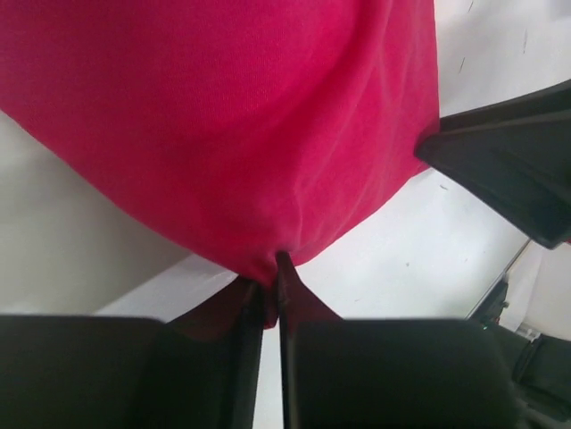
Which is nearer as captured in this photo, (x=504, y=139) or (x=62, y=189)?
(x=62, y=189)

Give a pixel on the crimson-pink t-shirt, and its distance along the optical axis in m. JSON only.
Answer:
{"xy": [223, 116], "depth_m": 0.117}

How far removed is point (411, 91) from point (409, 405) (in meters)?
0.182

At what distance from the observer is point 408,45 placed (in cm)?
17.0

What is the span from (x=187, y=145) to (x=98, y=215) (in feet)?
0.132

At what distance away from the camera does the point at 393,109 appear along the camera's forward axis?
0.172 metres

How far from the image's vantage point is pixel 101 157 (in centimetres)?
10.6

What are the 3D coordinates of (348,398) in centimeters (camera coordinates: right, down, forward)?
(0.5, 1.5, 3.0)

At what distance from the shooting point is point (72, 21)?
0.292 ft

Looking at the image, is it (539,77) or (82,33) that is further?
(539,77)

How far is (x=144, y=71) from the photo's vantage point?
0.330ft

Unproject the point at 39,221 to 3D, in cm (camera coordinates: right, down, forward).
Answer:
(-7.7, 0.1, 10.9)

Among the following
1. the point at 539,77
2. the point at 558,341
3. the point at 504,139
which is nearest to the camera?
the point at 504,139

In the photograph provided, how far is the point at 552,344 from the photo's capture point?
0.428m

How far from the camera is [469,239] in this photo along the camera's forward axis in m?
0.381

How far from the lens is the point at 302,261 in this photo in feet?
0.545

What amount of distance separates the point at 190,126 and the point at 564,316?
85.9 centimetres

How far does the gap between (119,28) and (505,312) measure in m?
0.702
